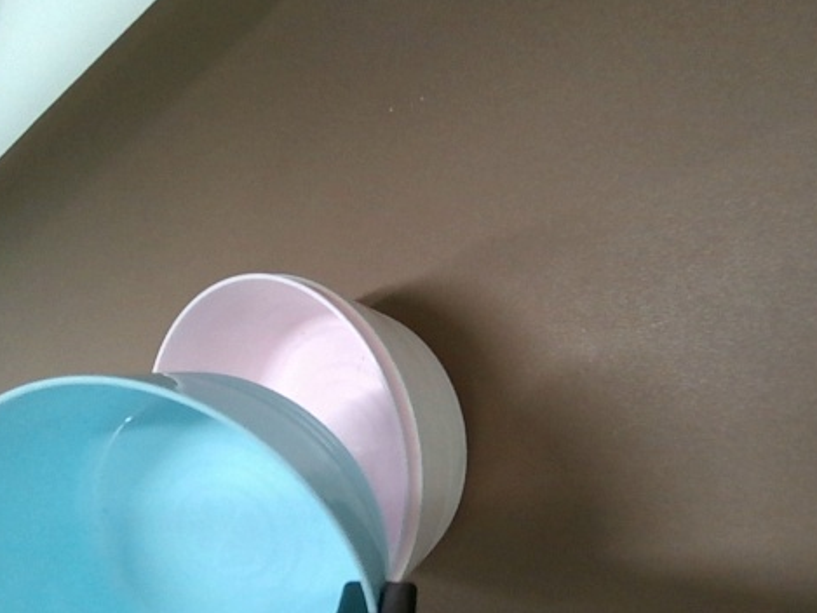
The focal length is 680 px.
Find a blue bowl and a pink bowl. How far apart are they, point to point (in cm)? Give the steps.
Blue bowl: at (128, 533), depth: about 19.3 cm
Pink bowl: at (347, 363), depth: about 24.3 cm
Offset in the image plane: about 7.7 cm
Depth offset = 24.3 - 19.3 = 5.0 cm
Straight-line distance = sqrt(offset in the image plane^2 + depth offset^2) = sqrt(7.7^2 + 5.0^2) = 9.2 cm
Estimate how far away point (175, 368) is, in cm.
23.9
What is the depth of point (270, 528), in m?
0.189
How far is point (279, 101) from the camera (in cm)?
28.7
